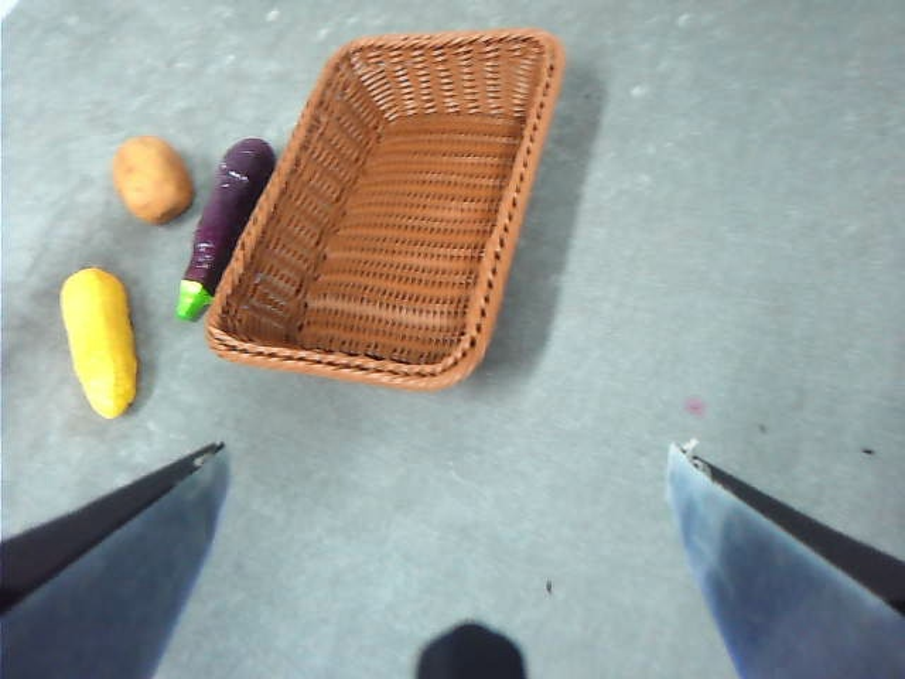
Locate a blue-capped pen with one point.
This image doesn't seem to have a blue-capped pen in it.
